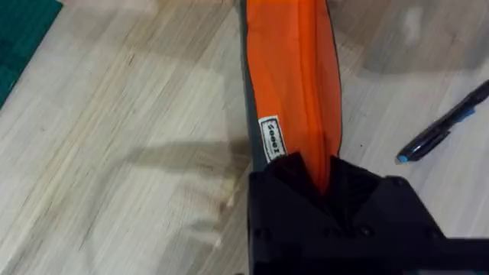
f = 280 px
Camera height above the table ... 26.0 centimeters
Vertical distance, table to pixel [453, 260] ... 18.6 centimeters
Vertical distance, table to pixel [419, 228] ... 17.7 centimeters
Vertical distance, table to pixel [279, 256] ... 18.1 centimeters
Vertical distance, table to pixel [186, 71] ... 0.0 centimeters
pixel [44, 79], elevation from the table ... 0.0 centimeters
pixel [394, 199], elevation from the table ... 16.4 centimeters
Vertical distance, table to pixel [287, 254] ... 18.0 centimeters
